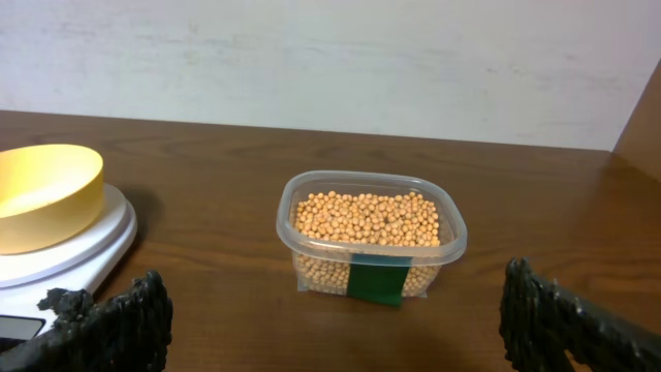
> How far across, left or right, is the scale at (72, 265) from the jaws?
left 21.1 cm
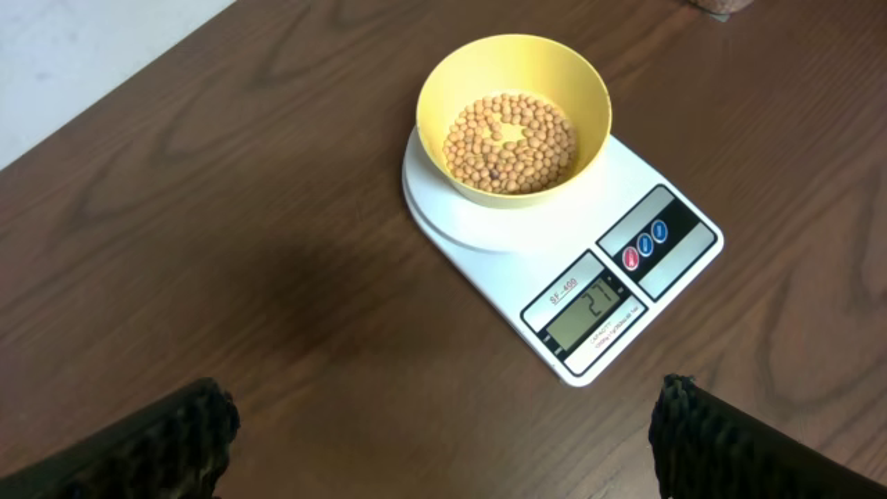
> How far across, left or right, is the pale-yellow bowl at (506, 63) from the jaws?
right 4.1 cm
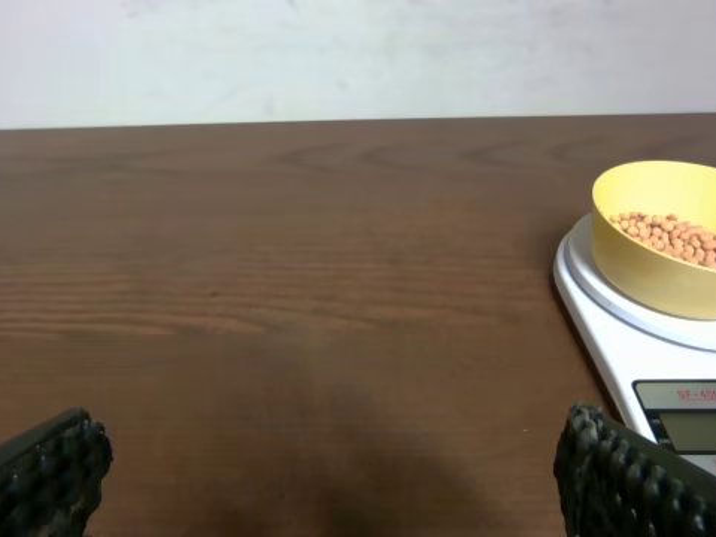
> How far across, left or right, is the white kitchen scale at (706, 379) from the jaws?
right 20.1 cm
